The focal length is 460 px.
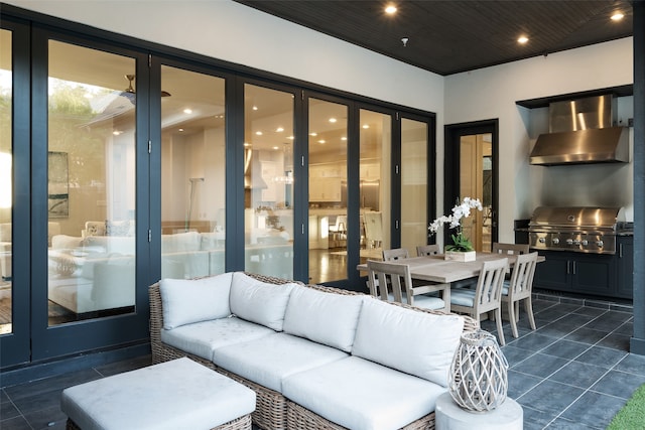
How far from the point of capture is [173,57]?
426 cm

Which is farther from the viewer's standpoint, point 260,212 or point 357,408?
point 260,212

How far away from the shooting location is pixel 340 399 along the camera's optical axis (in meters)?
2.06

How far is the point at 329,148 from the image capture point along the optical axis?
5.83 m

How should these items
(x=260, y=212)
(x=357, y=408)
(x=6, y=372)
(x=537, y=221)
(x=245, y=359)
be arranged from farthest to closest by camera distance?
(x=537, y=221) > (x=260, y=212) > (x=6, y=372) > (x=245, y=359) > (x=357, y=408)

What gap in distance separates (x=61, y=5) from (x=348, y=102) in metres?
3.40

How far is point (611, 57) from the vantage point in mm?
5715

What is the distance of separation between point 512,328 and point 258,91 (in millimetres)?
3576

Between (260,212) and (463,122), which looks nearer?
(260,212)

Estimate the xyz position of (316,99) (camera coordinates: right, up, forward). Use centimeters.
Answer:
(-7, 143, 563)

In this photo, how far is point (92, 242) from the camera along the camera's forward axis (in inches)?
151

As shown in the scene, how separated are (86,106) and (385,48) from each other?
12.6 ft

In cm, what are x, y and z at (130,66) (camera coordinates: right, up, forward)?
(-168, 130, 401)

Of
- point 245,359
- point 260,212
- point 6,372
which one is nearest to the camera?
point 245,359

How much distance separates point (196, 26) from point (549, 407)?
4229mm

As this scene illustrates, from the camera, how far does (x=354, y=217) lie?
611 cm

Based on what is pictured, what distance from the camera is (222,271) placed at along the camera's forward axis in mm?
4715

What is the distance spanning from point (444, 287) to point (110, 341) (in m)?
2.88

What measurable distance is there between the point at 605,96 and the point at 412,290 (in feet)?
14.0

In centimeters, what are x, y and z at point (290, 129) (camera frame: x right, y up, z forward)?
(-37, 101, 538)

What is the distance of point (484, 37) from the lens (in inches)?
221

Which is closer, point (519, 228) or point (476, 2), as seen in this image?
point (476, 2)

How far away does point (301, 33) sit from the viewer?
5.27 meters
